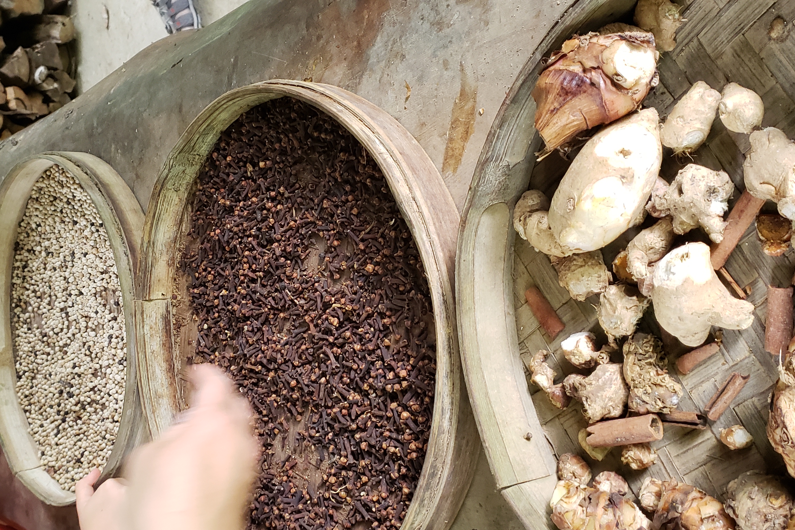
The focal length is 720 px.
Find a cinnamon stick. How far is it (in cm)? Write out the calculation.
Pixel: (735, 227)
Endpoints: (713, 267), (754, 196)
Apparent size = √((754 - 713)² + (267 - 196)²) = 82 px
True size ≈ 4.2 cm
Distance = focal length × true size / apparent size = 720 × 4.2 / 82 = 36.9 cm
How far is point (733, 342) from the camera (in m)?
0.382
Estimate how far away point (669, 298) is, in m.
0.371
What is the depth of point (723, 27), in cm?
36.5
